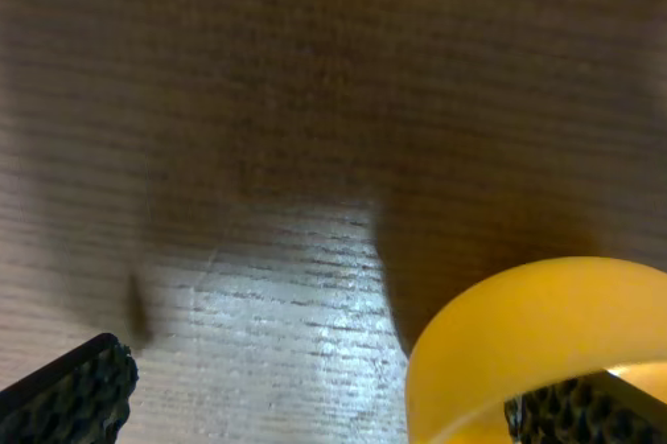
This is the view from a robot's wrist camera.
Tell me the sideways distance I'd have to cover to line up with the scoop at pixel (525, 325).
3.4 centimeters right
